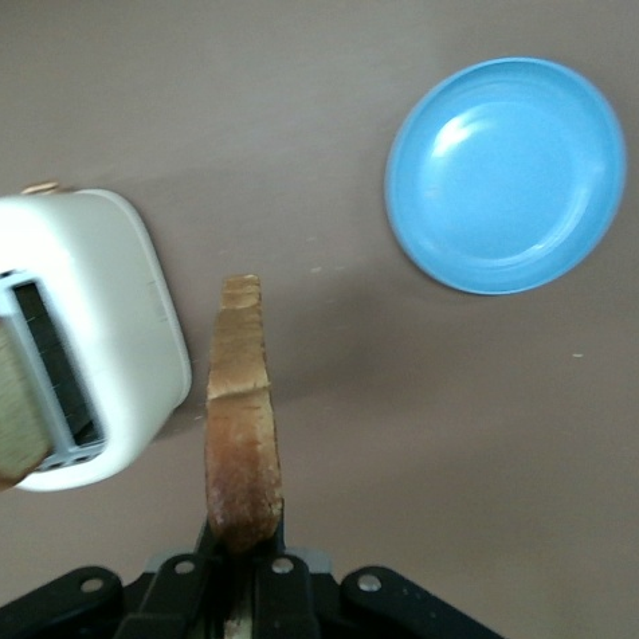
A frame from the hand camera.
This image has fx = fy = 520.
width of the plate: 204 millimetres.
